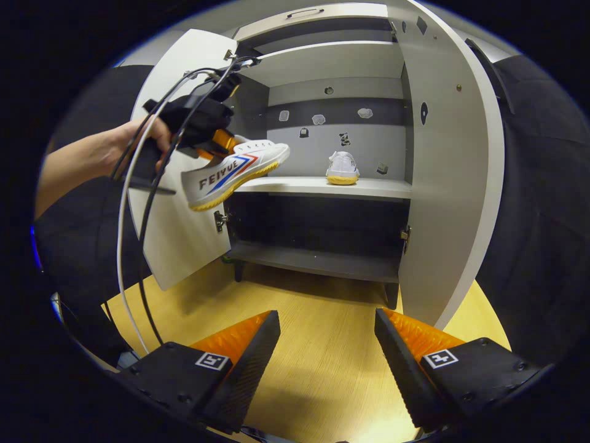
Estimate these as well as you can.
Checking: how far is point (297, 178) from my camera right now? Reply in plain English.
58.1 cm from the camera.
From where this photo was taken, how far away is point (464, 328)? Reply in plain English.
The depth is 26.7 cm.
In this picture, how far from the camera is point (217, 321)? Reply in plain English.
About 40.9 cm.
